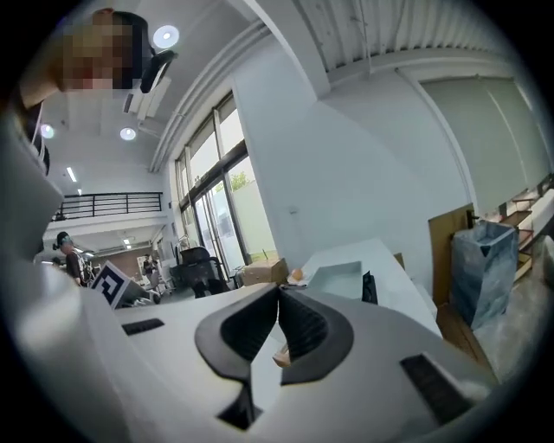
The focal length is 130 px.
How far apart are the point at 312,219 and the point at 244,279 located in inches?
44.00

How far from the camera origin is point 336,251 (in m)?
1.048

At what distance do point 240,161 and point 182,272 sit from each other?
6.956 feet

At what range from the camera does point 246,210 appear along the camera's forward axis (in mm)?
2334

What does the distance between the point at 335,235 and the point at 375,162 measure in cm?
84.8

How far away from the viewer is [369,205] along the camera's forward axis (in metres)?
1.111

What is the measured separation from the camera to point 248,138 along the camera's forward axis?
5.873 feet

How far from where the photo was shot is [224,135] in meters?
2.612

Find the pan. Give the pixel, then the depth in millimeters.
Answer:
(338, 279), 398 millimeters

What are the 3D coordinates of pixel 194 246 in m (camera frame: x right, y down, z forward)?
(-2.240, 0.737, 3.146)

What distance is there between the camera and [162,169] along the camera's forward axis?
14.240 ft

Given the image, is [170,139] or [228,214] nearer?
[228,214]

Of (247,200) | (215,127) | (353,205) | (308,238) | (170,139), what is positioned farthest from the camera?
(170,139)

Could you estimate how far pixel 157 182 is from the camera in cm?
431.8

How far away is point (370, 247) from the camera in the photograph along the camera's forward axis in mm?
805

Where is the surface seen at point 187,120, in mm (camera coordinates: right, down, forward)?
(-2691, -2945, 2895)

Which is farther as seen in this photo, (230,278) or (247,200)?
(247,200)

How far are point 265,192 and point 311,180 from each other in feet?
2.071
